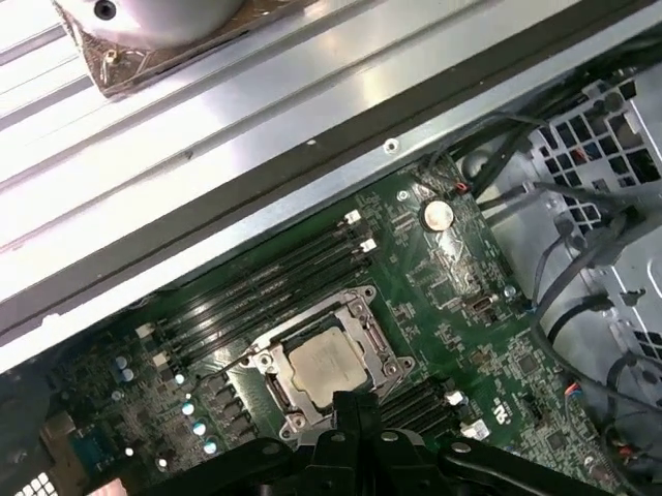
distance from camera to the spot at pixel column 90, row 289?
12.1 cm
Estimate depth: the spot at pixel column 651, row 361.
28.9 cm
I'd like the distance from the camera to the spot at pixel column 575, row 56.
13.4 cm
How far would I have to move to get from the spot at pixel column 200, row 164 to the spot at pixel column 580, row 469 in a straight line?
34.9 cm
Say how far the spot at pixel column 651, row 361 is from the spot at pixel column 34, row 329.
36.3 cm
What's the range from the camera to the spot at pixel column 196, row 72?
29.5 cm
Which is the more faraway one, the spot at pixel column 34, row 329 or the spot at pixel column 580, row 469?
the spot at pixel column 580, row 469
